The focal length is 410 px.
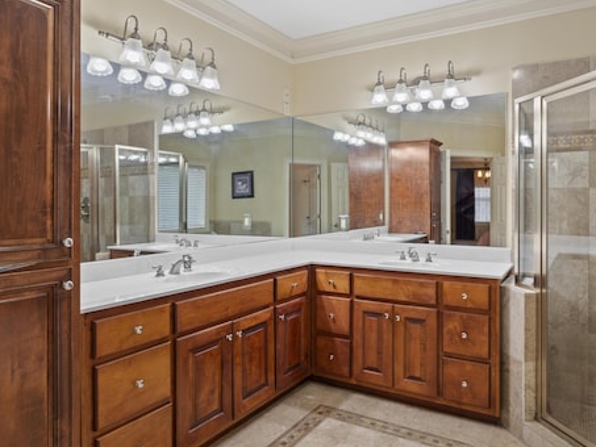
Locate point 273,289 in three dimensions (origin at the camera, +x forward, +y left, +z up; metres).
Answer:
(2.56, 0.14, -0.40)

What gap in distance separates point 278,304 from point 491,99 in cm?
197

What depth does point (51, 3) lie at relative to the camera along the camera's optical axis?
1479mm

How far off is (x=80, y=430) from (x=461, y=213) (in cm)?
238

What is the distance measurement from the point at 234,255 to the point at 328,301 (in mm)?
760

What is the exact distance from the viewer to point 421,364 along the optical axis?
2469 millimetres

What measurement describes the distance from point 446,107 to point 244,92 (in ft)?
4.94

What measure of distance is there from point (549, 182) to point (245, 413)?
2173mm

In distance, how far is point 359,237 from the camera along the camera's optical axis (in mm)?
3298

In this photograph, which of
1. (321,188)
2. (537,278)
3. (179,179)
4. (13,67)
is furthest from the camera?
(321,188)

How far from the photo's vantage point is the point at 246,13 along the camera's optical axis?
9.74 feet

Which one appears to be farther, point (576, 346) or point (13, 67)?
point (576, 346)

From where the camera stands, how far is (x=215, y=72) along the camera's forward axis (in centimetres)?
280

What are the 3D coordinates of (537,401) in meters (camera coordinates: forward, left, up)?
(2.14, -1.29, -0.96)

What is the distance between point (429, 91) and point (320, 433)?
2.31m

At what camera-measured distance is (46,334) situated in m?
1.53

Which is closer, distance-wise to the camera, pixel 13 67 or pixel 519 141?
pixel 13 67

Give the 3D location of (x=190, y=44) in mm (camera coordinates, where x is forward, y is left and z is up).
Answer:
(2749, 691, 1174)

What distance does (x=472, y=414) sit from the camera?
237 centimetres

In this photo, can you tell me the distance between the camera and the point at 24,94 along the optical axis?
1.43m

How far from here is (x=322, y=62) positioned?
342 cm

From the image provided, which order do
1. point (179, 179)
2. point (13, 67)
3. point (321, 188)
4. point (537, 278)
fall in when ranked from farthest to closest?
1. point (321, 188)
2. point (179, 179)
3. point (537, 278)
4. point (13, 67)

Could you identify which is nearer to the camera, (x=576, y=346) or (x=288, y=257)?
(x=576, y=346)
